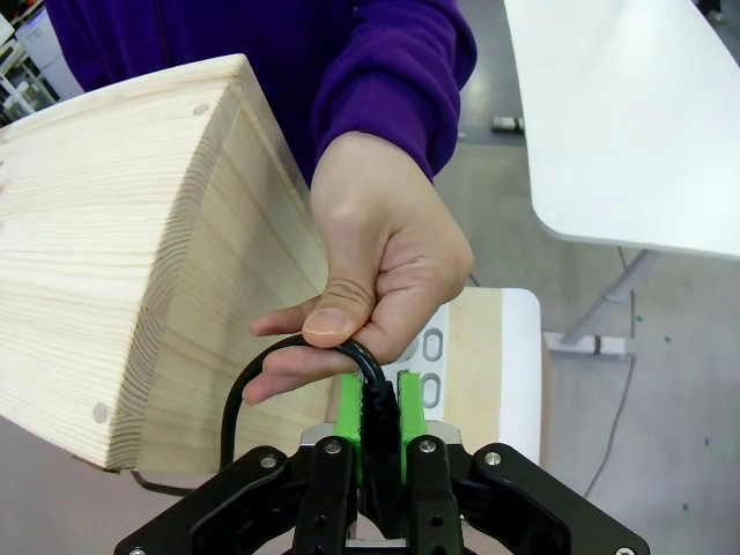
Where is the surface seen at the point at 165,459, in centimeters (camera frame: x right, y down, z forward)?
(-8.7, 7.4, 15.3)

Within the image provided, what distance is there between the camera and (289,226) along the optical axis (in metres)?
0.274

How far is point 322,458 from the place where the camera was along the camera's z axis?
103 millimetres

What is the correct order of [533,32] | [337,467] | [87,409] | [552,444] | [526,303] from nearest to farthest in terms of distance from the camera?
1. [337,467]
2. [87,409]
3. [526,303]
4. [533,32]
5. [552,444]

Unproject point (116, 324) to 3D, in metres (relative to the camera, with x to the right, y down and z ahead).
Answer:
(-0.096, 0.014, 0.138)

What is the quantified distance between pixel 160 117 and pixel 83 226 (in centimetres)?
6.6

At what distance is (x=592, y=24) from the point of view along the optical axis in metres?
0.673

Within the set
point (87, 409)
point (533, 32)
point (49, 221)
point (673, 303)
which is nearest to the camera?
point (87, 409)

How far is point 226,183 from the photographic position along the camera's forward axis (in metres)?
0.189

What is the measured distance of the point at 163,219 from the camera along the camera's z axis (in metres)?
0.153

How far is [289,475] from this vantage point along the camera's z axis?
0.332 ft

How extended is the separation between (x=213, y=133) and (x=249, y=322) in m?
0.105

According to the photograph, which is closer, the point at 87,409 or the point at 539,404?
the point at 87,409

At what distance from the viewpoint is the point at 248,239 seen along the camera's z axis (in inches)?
8.59

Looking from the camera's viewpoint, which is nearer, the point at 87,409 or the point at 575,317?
the point at 87,409

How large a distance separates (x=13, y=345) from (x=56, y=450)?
1.667 ft

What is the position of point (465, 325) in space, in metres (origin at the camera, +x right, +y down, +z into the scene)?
(0.096, 0.040, 0.415)

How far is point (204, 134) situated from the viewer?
170 mm

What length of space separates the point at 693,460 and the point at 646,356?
0.426 meters

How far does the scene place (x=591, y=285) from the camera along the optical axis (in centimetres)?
134.1

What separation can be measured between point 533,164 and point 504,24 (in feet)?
6.706

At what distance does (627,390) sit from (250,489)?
1438mm

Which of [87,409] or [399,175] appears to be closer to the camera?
[87,409]
